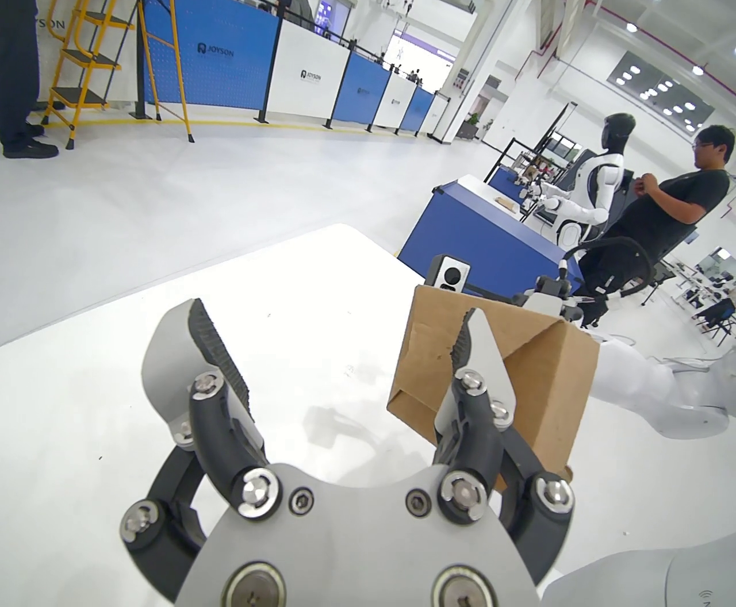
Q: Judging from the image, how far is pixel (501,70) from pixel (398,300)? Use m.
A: Around 7.76 m, point to point.
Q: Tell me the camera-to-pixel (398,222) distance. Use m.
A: About 2.70 m from the camera.
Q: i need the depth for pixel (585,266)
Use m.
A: Somewhere near 2.05 m.
